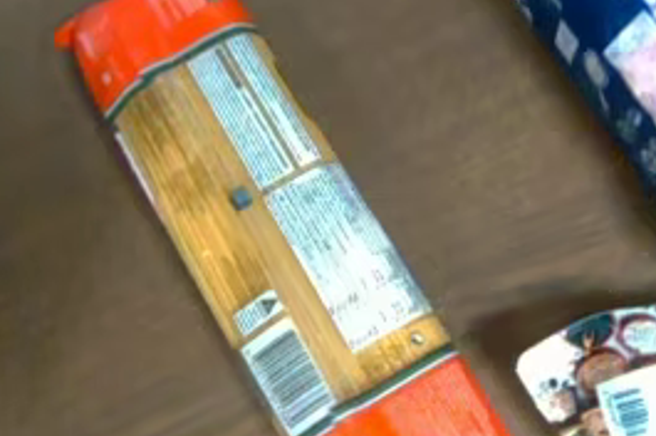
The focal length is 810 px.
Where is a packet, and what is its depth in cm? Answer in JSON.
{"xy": [389, 427], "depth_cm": 32.3}
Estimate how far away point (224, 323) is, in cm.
35.8
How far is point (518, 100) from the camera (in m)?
0.391
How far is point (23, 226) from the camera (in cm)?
40.6
